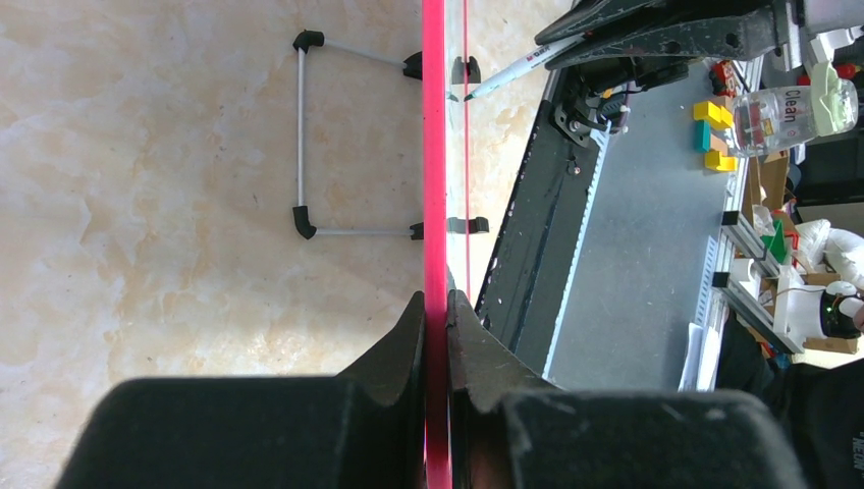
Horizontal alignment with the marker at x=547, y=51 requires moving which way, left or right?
right
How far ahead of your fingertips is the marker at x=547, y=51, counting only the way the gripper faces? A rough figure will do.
0.18 meters
